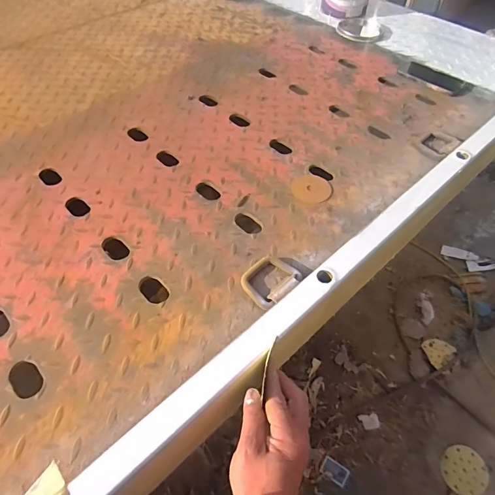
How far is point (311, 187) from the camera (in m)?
0.71
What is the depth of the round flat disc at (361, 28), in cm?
113.6
